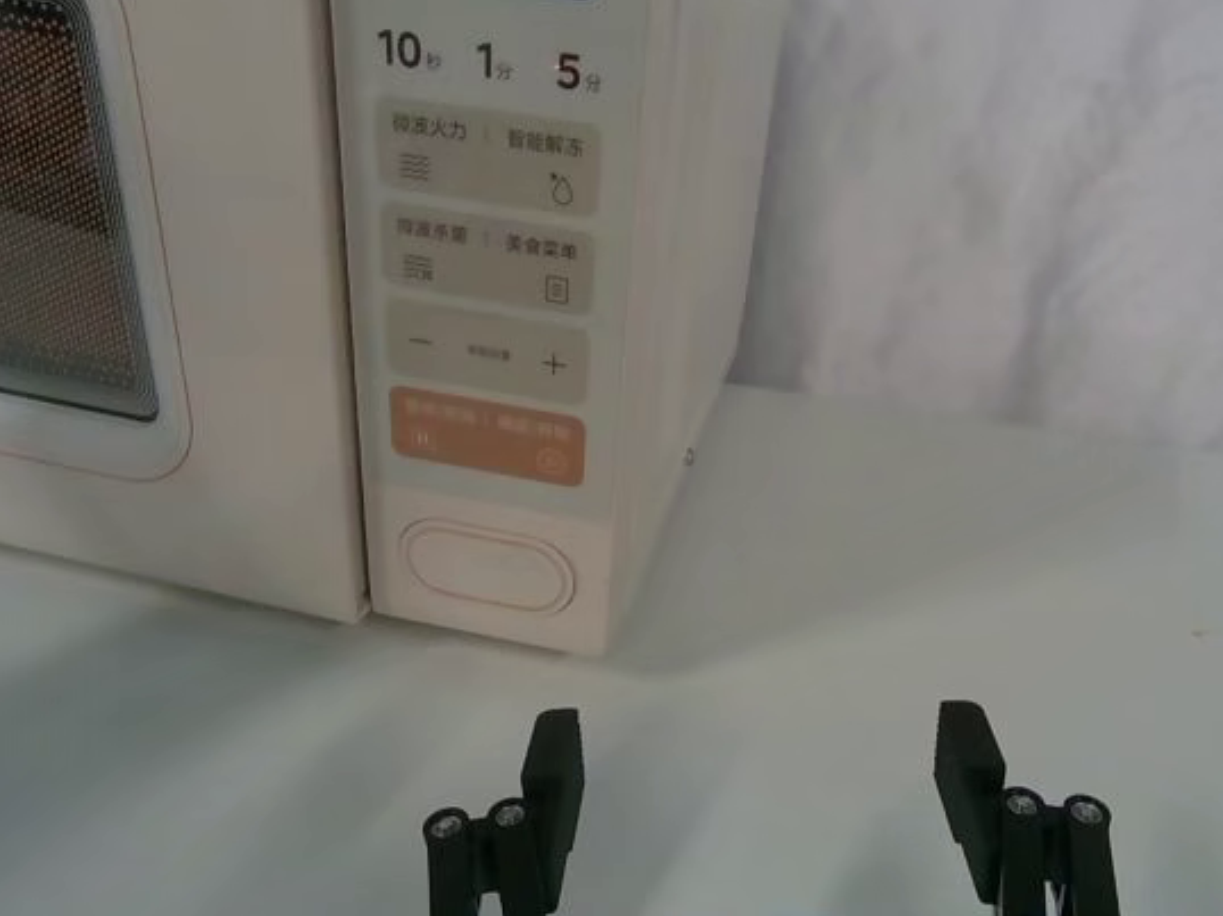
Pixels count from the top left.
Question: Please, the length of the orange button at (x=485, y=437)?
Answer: about 5.8 cm

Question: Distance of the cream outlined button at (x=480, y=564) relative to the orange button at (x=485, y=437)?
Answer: about 4.6 cm

